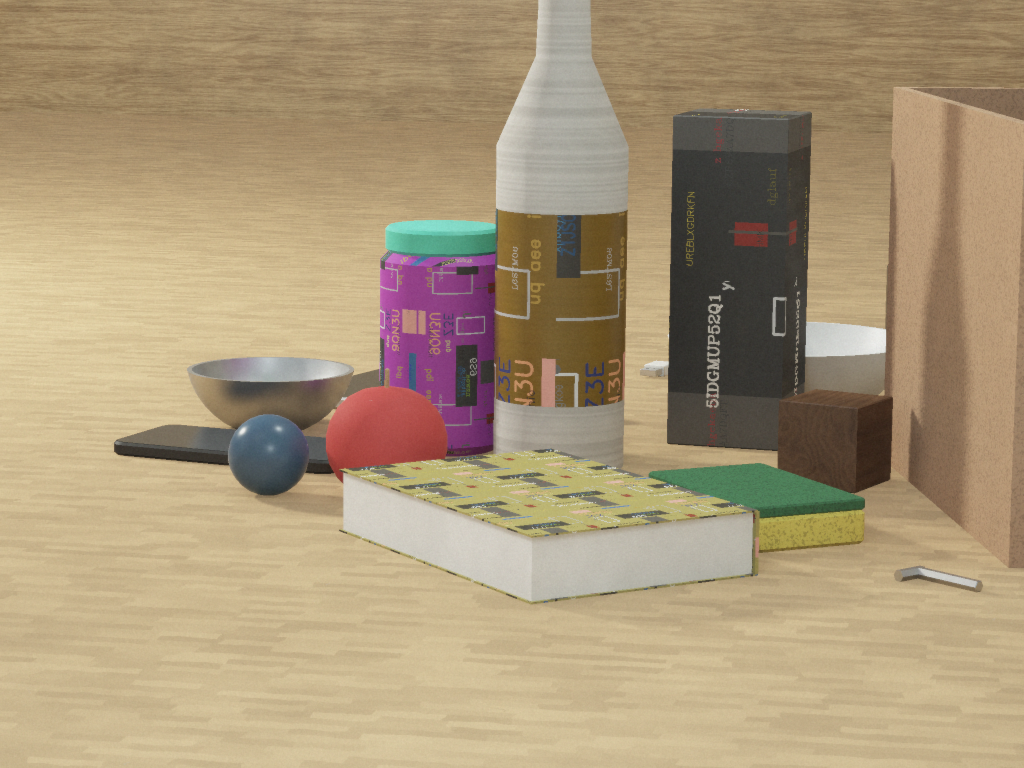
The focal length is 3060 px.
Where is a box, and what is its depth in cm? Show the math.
Position in the image: (737, 274)
Endpoints: (733, 447), (742, 110)
Span in the image = sqrt((742 - 733)^2 + (447 - 110)^2) = 337 px
True span ≈ 20.3 cm
Distance from the camera = focal length * true span / span in the image = 3060 * 20.3 / 337 = 184.3 cm
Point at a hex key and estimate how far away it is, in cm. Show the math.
Position in the image: (938, 578)
Endpoints: (895, 571), (981, 583)
Span in the image = sqrt((981 - 895)^2 + (583 - 571)^2) = 87 px
True span ≈ 4.4 cm
Distance from the camera = focal length * true span / span in the image = 3060 * 4.4 / 87 = 154.8 cm
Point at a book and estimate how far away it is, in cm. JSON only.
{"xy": [549, 524], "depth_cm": 145.0}
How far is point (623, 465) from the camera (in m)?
1.784
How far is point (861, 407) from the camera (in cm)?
170.4
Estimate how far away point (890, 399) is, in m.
1.737
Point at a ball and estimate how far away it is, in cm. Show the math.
Position in the image: (268, 454)
Endpoints: (268, 414), (268, 495)
Span in the image = 495 - 414 = 81 px
True span ≈ 4.4 cm
Distance from the camera = focal length * true span / span in the image = 3060 * 4.4 / 81 = 166.2 cm
